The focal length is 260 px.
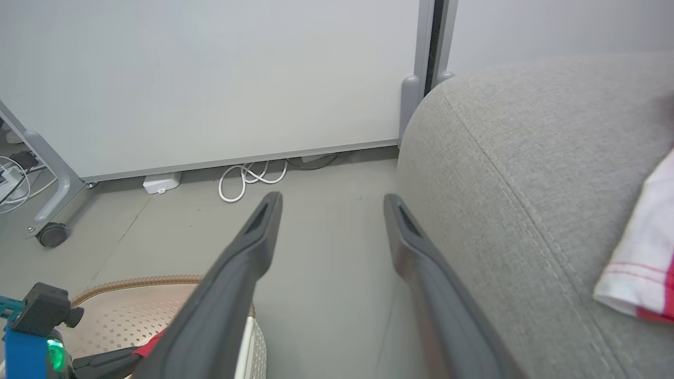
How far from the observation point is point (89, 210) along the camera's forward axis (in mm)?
723

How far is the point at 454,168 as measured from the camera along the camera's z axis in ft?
0.735

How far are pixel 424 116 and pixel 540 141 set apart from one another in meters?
0.147

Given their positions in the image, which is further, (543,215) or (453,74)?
(453,74)

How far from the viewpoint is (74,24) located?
0.460 m

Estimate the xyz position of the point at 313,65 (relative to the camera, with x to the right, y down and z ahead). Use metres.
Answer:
(-0.047, -0.261, 0.543)

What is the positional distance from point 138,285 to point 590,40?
3.157 feet

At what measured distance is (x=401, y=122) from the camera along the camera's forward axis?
2.132 feet

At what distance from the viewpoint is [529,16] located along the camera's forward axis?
489 millimetres

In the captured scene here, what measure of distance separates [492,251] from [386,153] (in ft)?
2.053

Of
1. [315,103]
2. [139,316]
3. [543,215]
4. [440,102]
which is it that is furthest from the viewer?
[315,103]

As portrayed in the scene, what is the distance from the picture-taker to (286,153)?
0.695 meters

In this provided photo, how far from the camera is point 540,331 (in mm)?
123

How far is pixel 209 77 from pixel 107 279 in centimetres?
49.6

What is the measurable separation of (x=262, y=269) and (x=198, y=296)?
2.3cm

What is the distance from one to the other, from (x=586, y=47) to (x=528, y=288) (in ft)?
2.292

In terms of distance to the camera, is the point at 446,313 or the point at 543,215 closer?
the point at 446,313

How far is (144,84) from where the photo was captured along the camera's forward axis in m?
0.548

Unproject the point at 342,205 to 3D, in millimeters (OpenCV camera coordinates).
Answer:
(18, 44, 636)

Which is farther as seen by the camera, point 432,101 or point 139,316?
point 139,316

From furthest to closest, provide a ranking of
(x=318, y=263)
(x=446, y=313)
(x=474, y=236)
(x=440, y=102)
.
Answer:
(x=318, y=263)
(x=440, y=102)
(x=474, y=236)
(x=446, y=313)

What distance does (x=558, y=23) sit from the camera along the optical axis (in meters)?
0.496

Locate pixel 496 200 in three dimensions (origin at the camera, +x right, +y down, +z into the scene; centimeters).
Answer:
(11.1, 0.9, 17.4)
